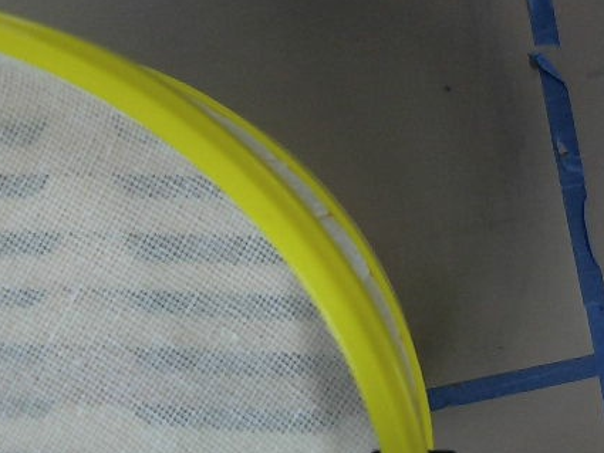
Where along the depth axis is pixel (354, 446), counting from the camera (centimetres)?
17.6 centimetres
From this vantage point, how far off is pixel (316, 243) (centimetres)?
12.6 centimetres
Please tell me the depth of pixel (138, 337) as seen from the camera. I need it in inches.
7.6 inches
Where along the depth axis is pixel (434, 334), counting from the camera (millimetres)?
274 millimetres
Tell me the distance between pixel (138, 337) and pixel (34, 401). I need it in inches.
1.6 inches
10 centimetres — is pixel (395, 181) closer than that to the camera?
No
